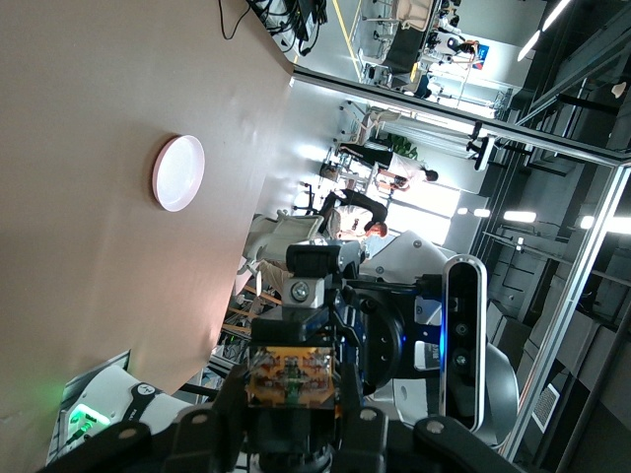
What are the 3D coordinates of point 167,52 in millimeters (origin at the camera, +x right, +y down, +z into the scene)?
(-301, -373, 752)

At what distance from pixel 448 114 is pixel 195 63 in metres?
0.868

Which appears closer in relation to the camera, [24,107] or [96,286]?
[24,107]

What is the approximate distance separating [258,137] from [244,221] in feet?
1.038

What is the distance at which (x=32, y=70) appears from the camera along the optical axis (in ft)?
1.688

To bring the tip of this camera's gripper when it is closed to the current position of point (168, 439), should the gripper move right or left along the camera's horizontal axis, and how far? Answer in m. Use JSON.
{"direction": "left", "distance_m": 0.035}

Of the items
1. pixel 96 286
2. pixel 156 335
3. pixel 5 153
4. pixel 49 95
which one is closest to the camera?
pixel 5 153

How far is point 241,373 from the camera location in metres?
0.150

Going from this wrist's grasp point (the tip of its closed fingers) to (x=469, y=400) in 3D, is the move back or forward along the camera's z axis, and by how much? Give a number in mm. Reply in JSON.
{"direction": "forward", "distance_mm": 102}

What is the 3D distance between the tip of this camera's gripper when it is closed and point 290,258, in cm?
10.0

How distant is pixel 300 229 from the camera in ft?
8.118

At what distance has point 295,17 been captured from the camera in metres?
1.202

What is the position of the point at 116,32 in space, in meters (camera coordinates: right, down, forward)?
(-0.333, -0.345, 0.625)

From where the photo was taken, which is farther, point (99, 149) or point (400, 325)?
point (99, 149)

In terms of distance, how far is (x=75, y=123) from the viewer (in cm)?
60.4

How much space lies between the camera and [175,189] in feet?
3.015

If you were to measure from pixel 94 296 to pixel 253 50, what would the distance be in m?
0.782

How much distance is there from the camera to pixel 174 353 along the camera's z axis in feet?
4.008

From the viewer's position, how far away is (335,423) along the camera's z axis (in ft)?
0.466

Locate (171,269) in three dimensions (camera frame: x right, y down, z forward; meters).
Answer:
(-0.401, 0.078, 1.036)

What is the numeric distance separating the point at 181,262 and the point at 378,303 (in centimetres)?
89.8

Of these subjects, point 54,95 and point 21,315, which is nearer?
point 54,95

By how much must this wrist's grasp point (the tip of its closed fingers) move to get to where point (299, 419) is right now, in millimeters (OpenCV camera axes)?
(3, 3, -25)

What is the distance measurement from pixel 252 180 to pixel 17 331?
2.937 ft

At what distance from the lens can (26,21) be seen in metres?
0.491

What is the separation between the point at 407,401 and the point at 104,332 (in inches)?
30.69

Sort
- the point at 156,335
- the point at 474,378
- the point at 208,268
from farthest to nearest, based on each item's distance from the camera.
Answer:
the point at 208,268
the point at 156,335
the point at 474,378
